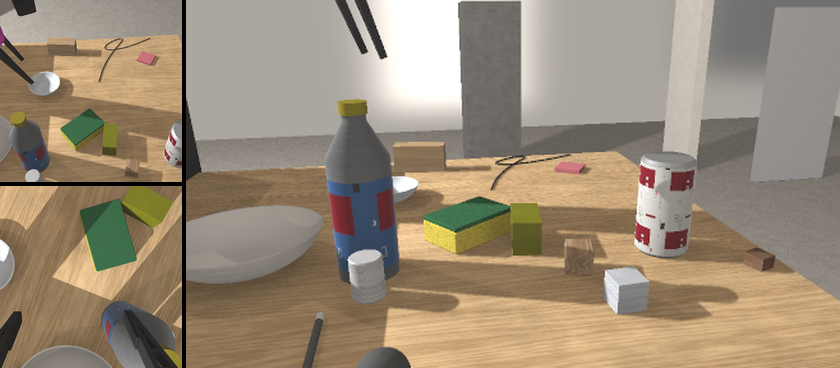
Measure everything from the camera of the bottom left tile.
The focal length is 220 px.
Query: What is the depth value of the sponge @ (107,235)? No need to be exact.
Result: approx. 14 inches
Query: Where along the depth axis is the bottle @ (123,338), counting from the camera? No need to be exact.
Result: approx. 10 inches
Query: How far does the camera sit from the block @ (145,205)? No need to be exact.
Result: approx. 14 inches
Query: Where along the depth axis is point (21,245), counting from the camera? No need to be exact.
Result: approx. 15 inches
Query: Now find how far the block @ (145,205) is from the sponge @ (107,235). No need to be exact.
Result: approx. 3 inches
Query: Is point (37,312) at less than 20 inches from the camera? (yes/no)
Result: yes
